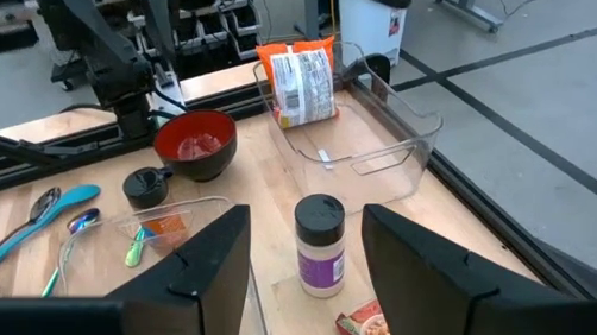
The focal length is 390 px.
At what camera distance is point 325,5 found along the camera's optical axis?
2573 mm

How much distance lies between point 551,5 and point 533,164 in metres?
1.847

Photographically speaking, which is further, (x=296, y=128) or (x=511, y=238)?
(x=296, y=128)

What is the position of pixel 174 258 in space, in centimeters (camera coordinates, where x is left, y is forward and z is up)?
(2.3, 7.0, -1.7)

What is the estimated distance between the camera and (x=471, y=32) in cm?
266.0

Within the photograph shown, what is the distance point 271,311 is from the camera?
39.5cm

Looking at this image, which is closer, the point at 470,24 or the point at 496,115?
the point at 496,115

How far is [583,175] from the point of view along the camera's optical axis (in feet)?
5.375

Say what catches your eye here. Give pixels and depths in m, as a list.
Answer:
- orange packet (300, 82): 0.555 m
- snack bag (372, 334): 0.337 m

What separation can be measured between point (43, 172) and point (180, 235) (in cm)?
29.5

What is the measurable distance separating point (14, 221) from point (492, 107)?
2079 millimetres

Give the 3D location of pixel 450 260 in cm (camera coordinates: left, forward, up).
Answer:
(-2.7, 7.2, -1.7)

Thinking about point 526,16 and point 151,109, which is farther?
point 526,16

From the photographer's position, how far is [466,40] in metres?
2.563

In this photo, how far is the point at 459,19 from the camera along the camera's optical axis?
2814 millimetres

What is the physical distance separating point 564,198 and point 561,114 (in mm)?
598

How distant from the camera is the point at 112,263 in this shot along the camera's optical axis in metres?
0.445

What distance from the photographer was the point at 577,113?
1939 mm
